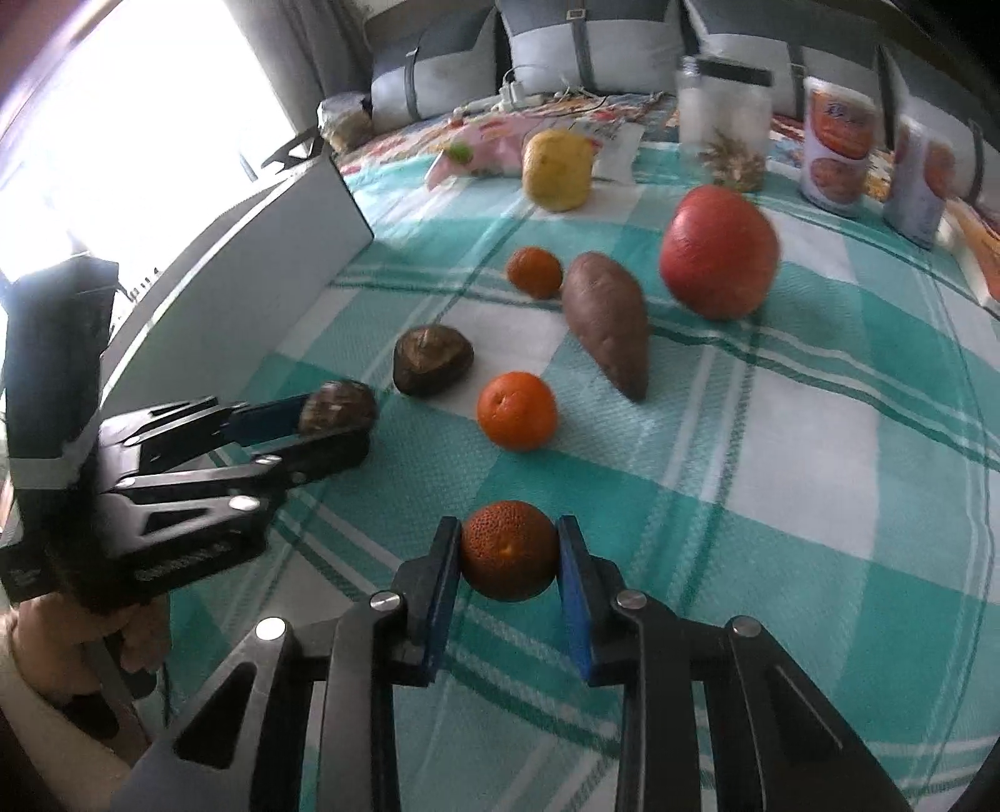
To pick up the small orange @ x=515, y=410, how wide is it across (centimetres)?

3.2 cm

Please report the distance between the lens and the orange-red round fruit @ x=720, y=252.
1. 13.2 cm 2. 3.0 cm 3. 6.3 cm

1. 13.2 cm

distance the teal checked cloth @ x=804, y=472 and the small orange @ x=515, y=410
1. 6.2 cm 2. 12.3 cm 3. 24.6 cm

2. 12.3 cm

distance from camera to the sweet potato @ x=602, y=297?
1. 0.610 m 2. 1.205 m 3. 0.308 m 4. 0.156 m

4. 0.156 m

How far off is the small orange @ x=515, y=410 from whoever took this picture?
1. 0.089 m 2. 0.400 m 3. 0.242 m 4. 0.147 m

4. 0.147 m

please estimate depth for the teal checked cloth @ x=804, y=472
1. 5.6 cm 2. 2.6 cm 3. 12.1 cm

3. 12.1 cm

